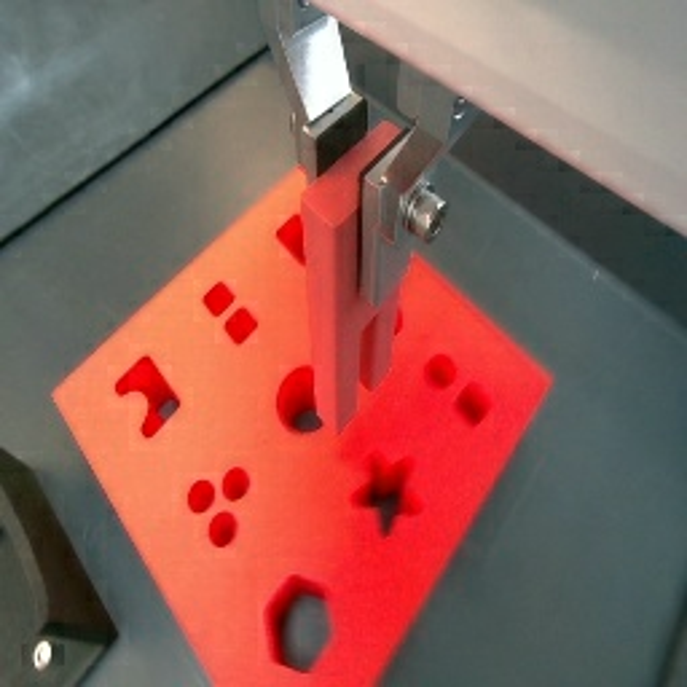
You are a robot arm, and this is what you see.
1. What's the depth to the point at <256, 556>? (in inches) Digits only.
8.9
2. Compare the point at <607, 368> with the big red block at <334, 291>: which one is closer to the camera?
big red block at <334, 291>
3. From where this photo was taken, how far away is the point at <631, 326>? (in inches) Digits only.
13.4
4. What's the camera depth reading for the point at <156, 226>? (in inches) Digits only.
15.3
